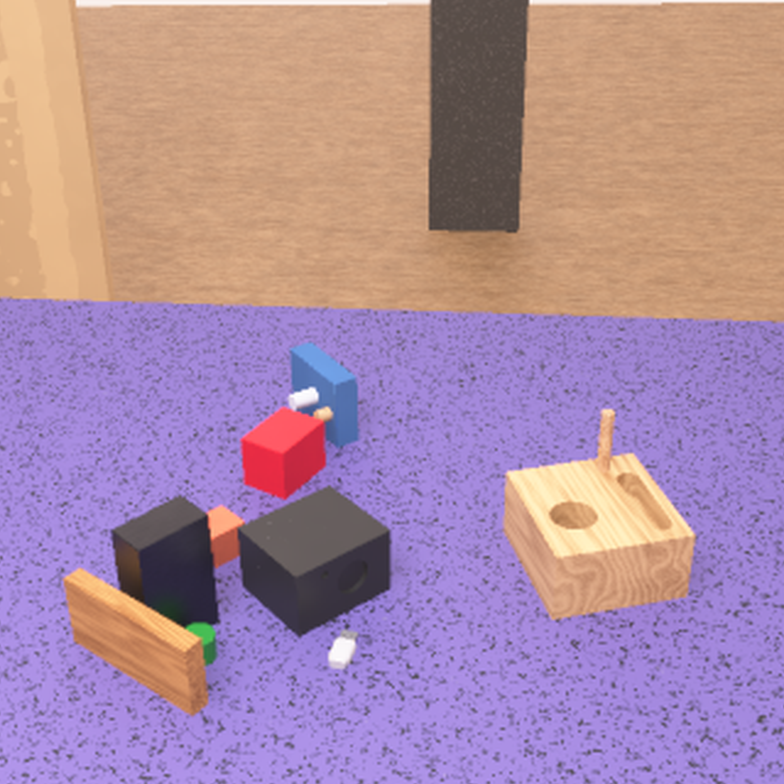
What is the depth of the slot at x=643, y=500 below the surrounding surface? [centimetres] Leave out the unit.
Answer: 2.0
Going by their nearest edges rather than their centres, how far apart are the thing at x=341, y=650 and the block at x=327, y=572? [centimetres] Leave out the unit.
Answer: 1.9
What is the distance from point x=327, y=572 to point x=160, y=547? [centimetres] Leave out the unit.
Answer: 12.4
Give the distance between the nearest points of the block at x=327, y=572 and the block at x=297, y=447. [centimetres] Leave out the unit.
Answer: 7.0
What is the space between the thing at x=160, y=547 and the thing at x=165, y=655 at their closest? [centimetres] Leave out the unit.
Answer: 0.5
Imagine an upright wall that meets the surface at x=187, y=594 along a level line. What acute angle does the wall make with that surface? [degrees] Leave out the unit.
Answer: 0
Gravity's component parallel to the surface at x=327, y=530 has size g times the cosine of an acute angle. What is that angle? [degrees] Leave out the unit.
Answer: 90
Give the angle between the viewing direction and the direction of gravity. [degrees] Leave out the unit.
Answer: 59
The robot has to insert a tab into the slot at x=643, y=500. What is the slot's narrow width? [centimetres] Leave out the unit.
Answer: 1.8
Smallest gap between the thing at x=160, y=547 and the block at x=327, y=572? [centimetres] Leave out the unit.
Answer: 3.6
